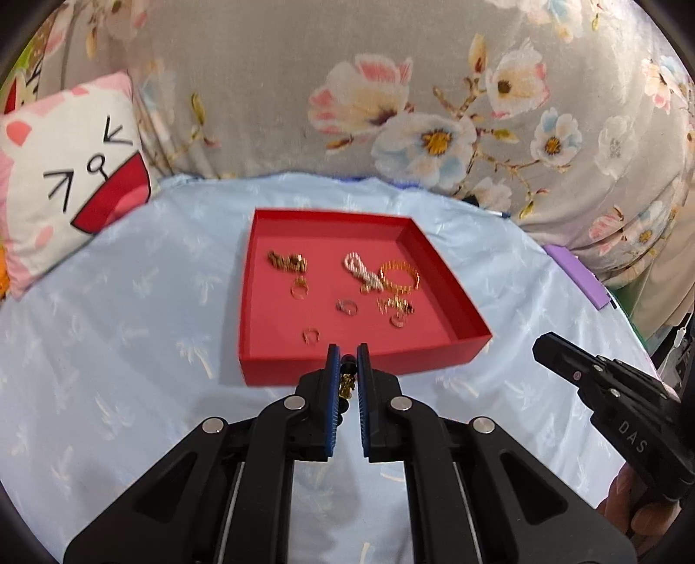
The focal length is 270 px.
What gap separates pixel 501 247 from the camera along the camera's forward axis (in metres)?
0.475

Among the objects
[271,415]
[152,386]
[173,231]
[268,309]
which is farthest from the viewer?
[173,231]

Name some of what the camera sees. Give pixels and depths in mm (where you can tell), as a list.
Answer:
- gold bangle [400,277]
- red tray [395,360]: 222 mm
- floral cushion [434,108]: 414 mm
- light blue cloth [130,326]: 216 mm
- cat-face pillow [70,173]

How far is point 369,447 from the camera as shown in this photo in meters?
0.065

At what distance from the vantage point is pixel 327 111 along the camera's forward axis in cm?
42.0

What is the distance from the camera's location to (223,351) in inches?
9.07

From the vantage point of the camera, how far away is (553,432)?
0.205 m

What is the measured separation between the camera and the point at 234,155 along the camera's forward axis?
46.5 centimetres

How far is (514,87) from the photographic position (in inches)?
13.77

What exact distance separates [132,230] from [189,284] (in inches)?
7.44

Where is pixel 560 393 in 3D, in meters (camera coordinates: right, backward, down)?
(0.283, -0.248, 0.149)

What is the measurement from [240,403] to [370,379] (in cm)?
15.9

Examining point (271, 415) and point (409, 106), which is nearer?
point (271, 415)

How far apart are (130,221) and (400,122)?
52.4 cm

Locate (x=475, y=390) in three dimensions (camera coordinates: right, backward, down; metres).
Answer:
(0.138, -0.247, 0.117)

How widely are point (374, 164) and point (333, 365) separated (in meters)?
0.510

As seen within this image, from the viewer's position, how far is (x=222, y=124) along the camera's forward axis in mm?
407

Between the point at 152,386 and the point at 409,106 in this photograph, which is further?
the point at 409,106
